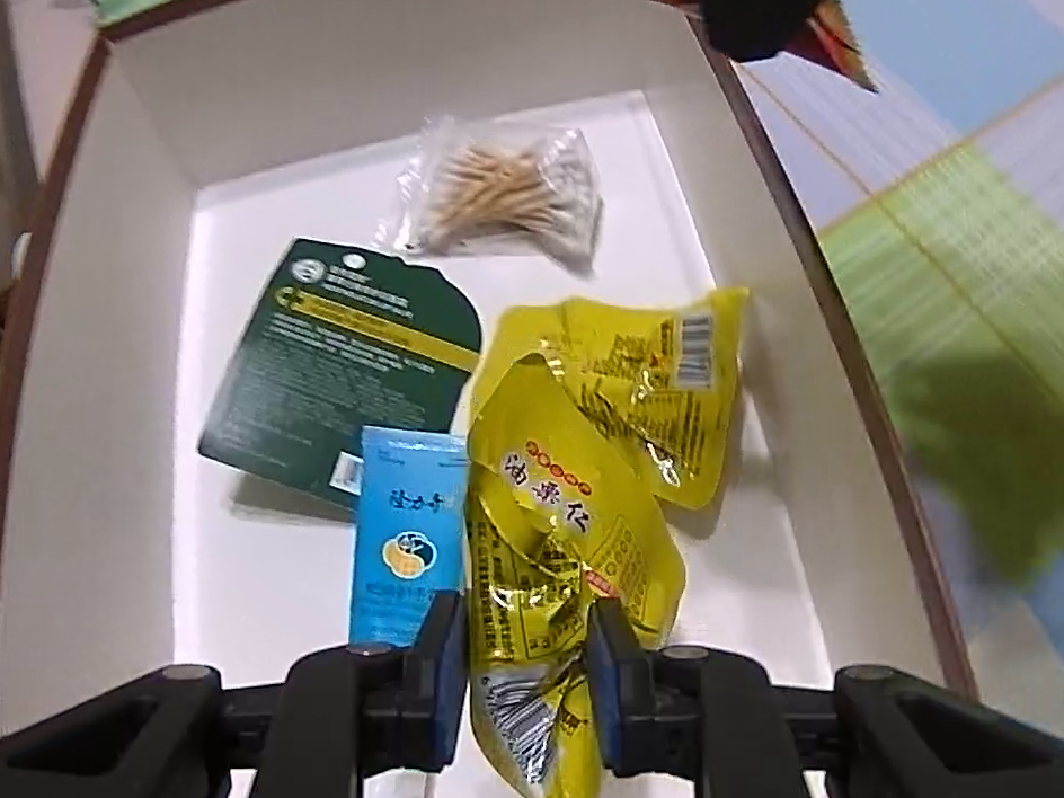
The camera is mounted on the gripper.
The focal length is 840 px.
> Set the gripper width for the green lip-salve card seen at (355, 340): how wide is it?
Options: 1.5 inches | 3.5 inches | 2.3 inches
3.5 inches
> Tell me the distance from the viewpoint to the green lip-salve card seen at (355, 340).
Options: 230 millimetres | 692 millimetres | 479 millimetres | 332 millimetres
332 millimetres
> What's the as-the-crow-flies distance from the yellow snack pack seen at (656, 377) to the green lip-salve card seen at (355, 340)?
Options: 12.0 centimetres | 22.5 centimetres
12.0 centimetres
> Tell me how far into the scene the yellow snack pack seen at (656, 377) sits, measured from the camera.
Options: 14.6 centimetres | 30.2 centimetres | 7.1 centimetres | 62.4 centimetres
30.2 centimetres
